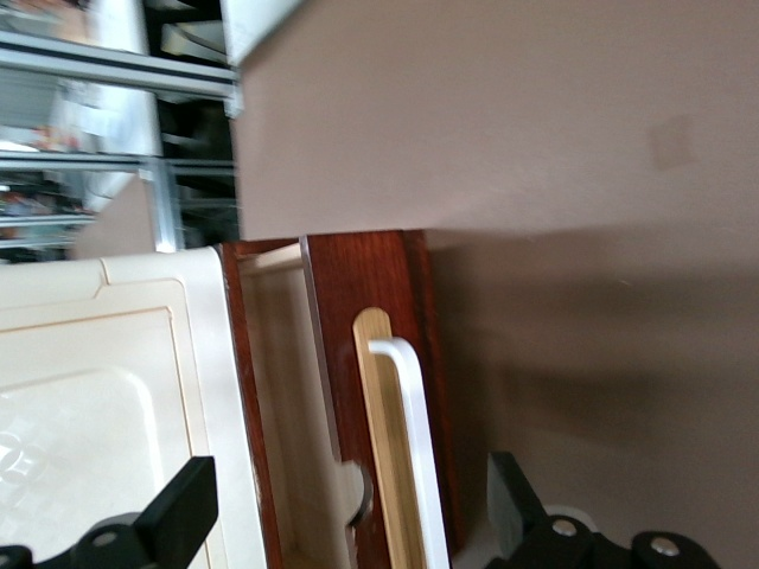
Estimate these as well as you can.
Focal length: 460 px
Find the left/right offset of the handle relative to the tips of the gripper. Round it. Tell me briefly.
Maybe 2 cm to the right.
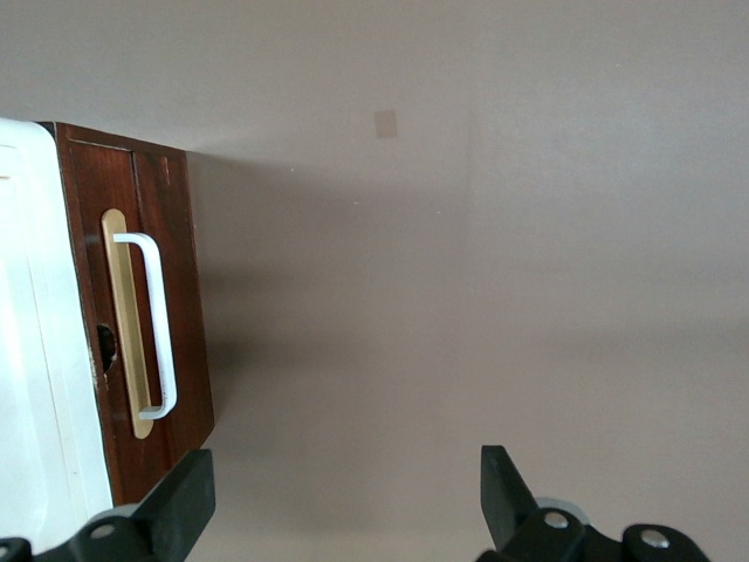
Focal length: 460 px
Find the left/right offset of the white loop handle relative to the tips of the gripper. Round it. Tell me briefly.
Maybe 18 cm to the left.
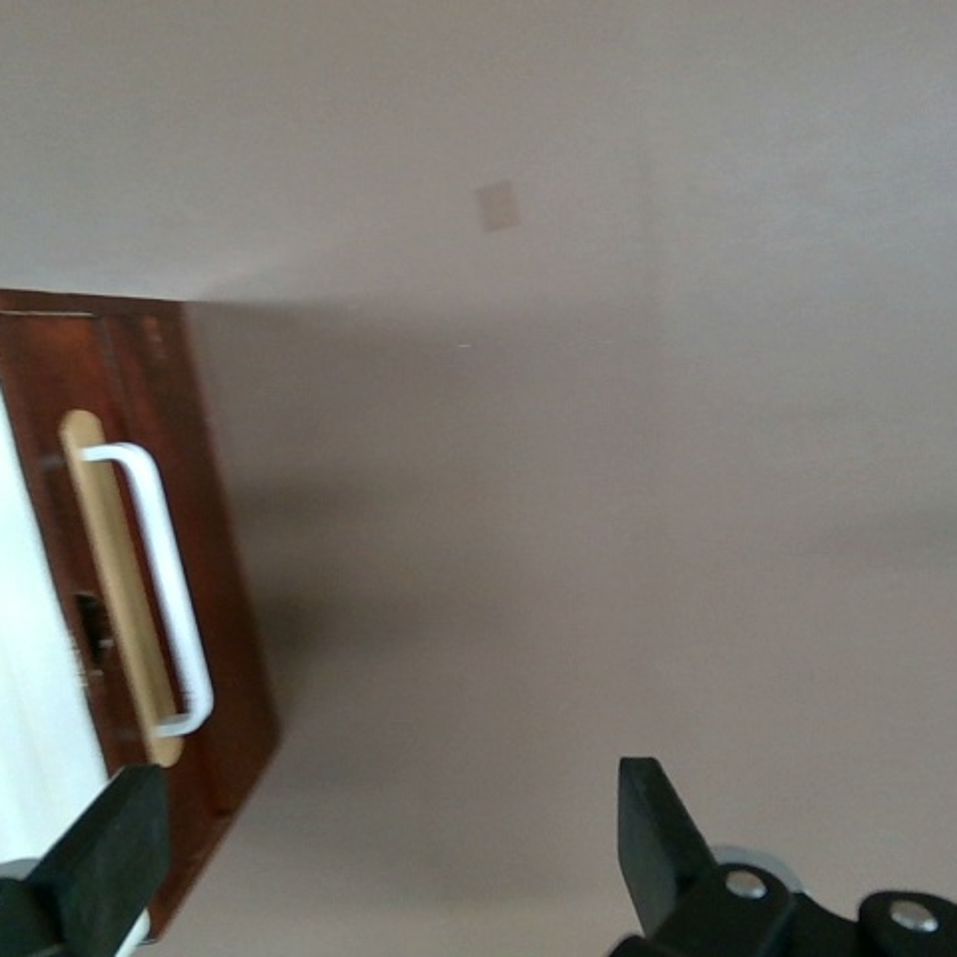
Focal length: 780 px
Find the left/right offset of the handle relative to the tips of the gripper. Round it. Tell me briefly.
Maybe 15 cm to the left.
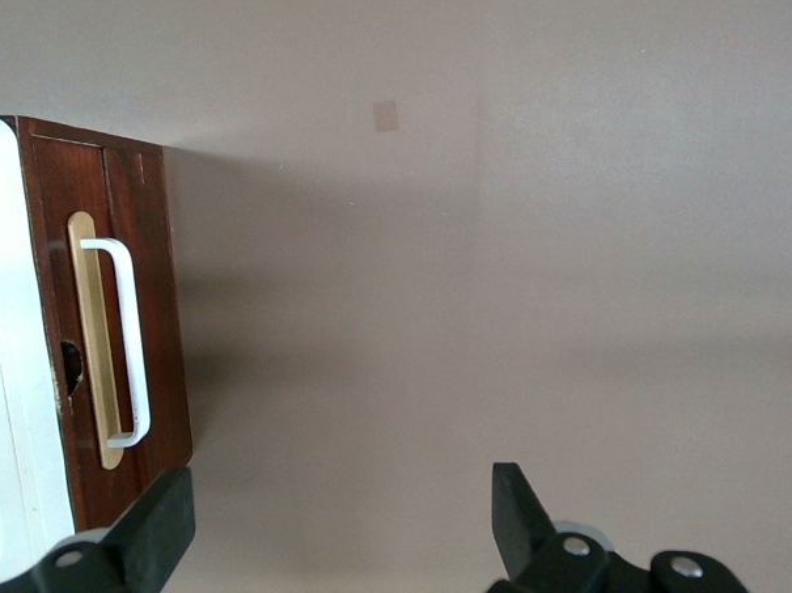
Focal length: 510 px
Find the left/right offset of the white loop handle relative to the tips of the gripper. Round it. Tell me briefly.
Maybe 18 cm to the left.
